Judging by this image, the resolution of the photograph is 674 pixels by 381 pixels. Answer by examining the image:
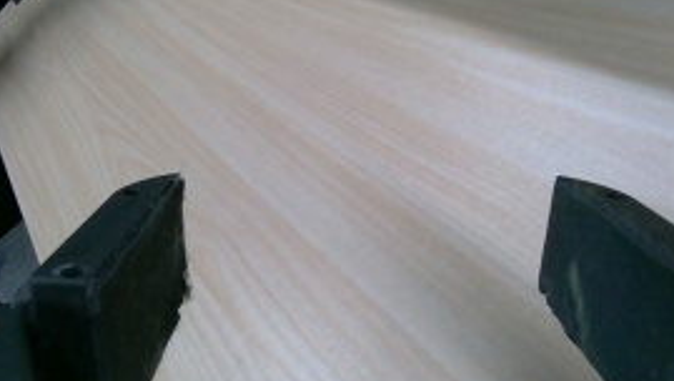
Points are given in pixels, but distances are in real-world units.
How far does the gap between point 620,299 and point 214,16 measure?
27.7cm

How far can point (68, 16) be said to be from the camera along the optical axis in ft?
1.439

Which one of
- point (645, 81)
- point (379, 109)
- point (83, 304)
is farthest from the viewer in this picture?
point (379, 109)

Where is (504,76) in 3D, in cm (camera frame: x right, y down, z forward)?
(5.6, -3.8, 18.4)

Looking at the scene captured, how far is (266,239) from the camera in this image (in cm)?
20.6

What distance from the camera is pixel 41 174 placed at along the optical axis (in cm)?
33.1

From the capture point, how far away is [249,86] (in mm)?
256

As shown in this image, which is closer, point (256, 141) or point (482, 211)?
point (482, 211)

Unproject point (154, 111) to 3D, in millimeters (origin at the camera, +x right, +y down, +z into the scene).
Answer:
(-101, -43, 293)

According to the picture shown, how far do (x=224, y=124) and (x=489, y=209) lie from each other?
0.452ft

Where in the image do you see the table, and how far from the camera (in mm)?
(382, 119), 203 mm

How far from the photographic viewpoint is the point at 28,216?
313mm

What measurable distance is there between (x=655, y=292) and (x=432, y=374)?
0.087 meters

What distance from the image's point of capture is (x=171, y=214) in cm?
9.1

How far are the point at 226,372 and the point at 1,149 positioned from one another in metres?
0.304

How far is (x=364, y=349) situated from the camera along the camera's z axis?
166 millimetres

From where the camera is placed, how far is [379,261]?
17.7 centimetres
